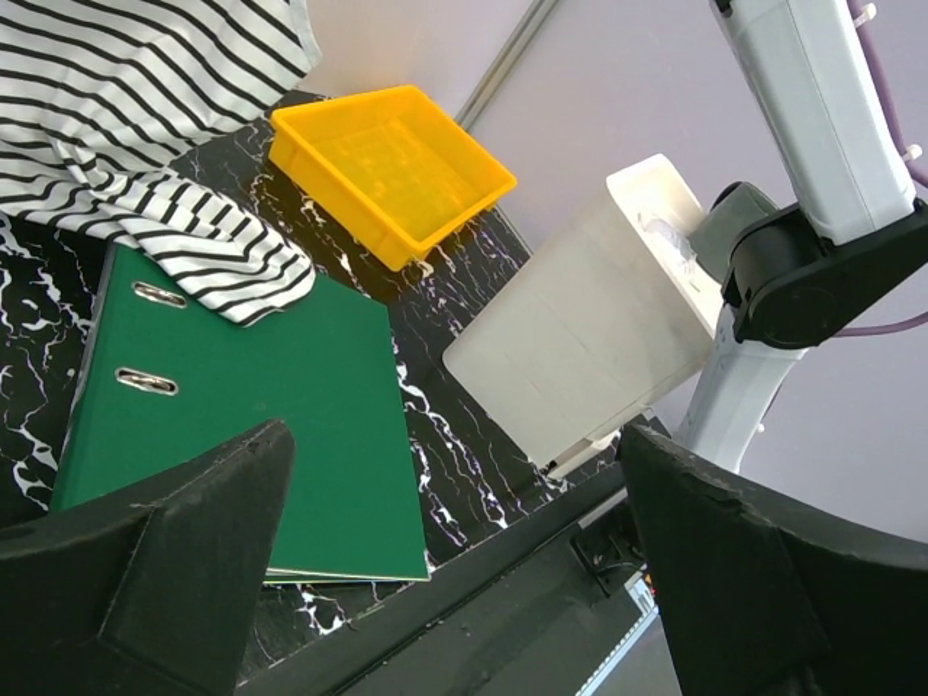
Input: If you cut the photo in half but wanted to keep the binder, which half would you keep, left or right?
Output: left
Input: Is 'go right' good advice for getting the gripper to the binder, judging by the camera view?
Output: no
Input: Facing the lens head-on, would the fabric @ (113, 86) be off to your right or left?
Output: right
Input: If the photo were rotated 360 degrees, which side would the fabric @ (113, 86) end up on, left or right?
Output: left
